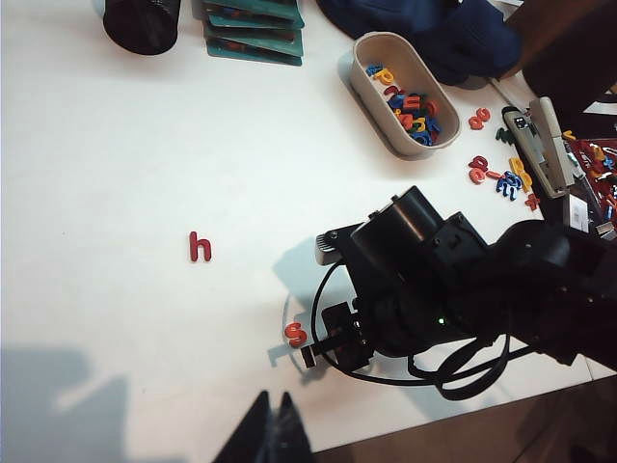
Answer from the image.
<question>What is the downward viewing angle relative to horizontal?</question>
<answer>60 degrees.</answer>
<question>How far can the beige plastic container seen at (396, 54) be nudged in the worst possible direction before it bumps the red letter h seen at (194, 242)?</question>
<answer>28.5 centimeters.</answer>
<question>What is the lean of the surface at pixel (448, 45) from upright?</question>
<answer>9 degrees.</answer>
